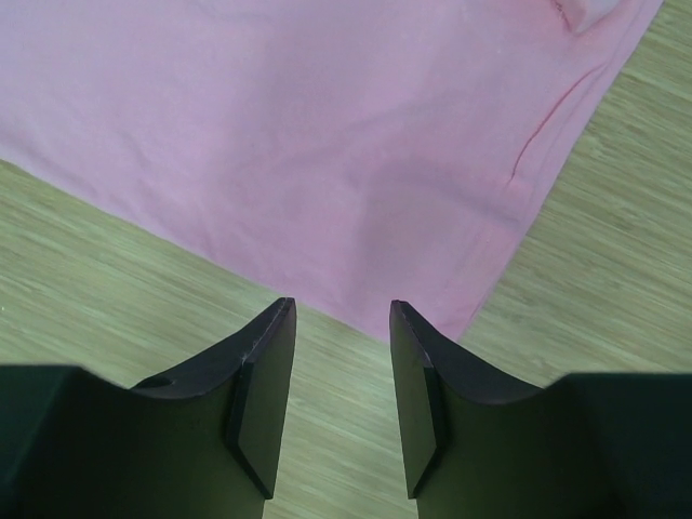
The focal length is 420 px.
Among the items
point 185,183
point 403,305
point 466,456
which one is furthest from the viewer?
point 185,183

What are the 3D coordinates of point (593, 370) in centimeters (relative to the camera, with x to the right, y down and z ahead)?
(14.3, 6.5, 24.4)

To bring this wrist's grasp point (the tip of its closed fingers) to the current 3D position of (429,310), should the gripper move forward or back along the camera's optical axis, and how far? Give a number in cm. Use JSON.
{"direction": "forward", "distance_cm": 9.6}

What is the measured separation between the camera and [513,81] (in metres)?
0.23

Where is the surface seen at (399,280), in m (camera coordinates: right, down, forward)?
(0.030, 0.012, 0.244)

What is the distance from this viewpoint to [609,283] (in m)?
0.24

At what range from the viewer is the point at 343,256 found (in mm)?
244

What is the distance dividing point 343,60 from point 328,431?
21.7 centimetres

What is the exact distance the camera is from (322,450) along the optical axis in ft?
0.86

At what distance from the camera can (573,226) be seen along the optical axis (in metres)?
0.23

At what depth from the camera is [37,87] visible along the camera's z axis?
243 millimetres

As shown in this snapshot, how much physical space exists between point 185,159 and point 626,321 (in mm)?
269

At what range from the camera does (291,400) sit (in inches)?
10.19

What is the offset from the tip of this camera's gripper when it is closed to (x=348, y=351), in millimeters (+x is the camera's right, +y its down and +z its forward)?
(3, 37, 103)

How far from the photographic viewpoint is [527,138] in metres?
0.23

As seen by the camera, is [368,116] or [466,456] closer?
[466,456]

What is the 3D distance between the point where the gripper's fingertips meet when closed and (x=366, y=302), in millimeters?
99

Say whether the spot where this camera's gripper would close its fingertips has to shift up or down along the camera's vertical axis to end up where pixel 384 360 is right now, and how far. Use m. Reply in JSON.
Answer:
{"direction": "down", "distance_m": 0.042}

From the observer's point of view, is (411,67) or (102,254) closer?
(411,67)

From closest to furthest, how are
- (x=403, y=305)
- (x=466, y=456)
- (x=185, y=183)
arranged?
(x=466, y=456) < (x=403, y=305) < (x=185, y=183)

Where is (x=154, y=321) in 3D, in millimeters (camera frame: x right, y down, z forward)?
(-118, 38, 258)

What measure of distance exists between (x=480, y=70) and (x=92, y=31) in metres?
0.22

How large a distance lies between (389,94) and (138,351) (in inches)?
8.44

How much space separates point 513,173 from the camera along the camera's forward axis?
23.2 cm

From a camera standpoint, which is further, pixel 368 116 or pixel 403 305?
pixel 368 116

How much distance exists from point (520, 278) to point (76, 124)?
0.27 meters

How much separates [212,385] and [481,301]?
19.8 centimetres
